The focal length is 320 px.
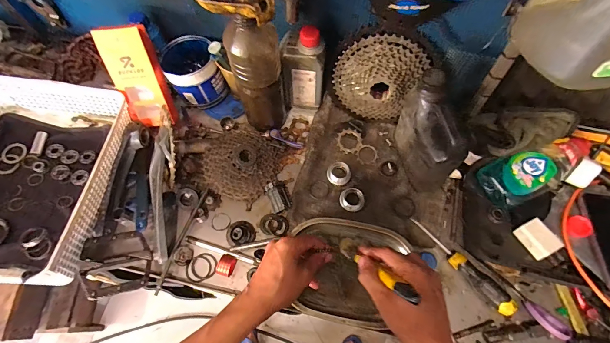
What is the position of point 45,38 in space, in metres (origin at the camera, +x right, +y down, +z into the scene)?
(-0.545, -0.280, 0.670)

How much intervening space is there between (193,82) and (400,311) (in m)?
0.495

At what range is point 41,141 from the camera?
0.578 m

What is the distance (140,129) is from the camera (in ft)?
1.912

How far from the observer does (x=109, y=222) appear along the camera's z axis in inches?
21.49

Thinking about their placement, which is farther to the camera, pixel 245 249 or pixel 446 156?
pixel 245 249

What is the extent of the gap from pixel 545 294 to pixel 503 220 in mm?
151

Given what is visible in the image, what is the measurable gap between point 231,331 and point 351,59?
441mm

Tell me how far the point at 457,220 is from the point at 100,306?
54.05 inches

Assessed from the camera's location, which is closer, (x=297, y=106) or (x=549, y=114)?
(x=549, y=114)

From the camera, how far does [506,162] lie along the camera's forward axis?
19.82 inches

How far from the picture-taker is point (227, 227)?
1.802 ft

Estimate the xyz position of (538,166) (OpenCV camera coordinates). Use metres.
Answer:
(0.349, -0.007, 0.477)

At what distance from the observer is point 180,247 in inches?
20.59

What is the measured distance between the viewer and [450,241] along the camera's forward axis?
54.9 cm

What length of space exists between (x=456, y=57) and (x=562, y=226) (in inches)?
11.97

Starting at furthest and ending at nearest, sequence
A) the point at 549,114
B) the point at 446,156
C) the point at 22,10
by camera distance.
the point at 22,10 → the point at 549,114 → the point at 446,156

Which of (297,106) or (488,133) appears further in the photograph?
(297,106)

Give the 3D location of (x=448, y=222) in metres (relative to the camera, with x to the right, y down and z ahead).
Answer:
(0.254, 0.091, 0.564)

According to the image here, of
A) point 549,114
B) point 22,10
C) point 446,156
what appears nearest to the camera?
point 446,156

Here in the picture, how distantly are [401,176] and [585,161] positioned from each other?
279mm

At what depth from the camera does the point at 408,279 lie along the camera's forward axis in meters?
0.377

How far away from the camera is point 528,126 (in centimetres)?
50.4
